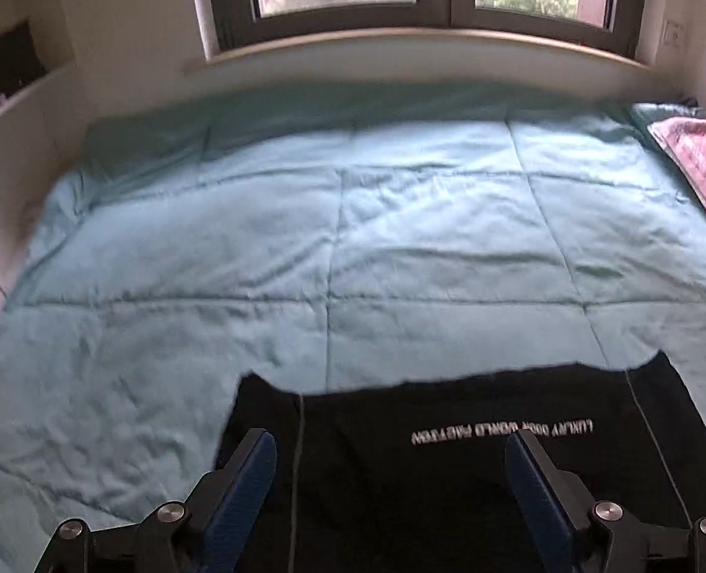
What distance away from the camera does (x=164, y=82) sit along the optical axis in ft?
2.810

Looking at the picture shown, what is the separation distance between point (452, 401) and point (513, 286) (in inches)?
10.23

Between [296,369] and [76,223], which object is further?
[76,223]

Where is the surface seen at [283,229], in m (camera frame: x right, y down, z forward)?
(-0.118, -0.098, 0.639)

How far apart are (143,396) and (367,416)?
321 mm

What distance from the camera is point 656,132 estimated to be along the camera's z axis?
677mm

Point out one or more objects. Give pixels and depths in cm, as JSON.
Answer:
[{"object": "black garment", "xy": [464, 528], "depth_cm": 24.4}]

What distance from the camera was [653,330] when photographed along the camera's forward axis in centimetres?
43.5

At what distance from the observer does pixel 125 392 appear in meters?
0.456

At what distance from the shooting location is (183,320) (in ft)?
1.721

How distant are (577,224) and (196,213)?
71.6 centimetres

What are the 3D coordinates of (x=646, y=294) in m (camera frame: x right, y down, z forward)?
(0.465, -0.001, 0.480)

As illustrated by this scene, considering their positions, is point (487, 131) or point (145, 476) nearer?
point (145, 476)

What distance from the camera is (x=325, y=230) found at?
630 millimetres

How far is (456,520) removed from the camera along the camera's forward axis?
249 mm

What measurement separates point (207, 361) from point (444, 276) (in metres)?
0.350

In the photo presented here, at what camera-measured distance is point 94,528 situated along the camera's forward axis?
328 mm

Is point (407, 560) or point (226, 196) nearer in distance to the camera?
point (407, 560)
